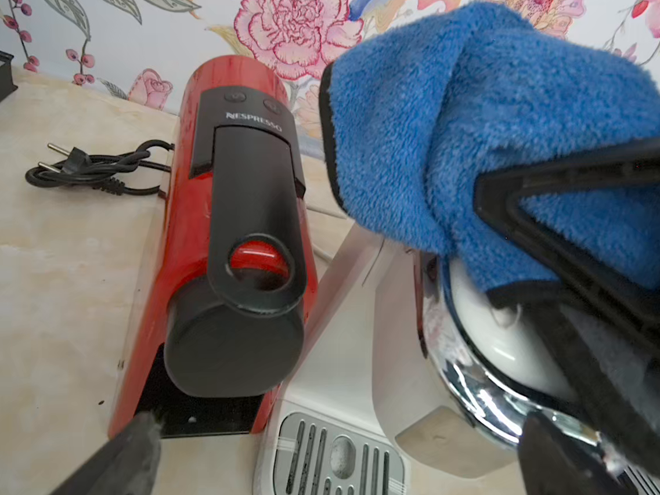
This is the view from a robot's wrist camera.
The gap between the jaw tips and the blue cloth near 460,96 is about 10.1 centimetres.
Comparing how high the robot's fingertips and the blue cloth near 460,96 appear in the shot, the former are lower.
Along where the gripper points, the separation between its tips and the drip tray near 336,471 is 11.7 centimetres.
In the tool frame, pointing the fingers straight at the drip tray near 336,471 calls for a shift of 0.3 centimetres to the left and 20.4 centimetres down.
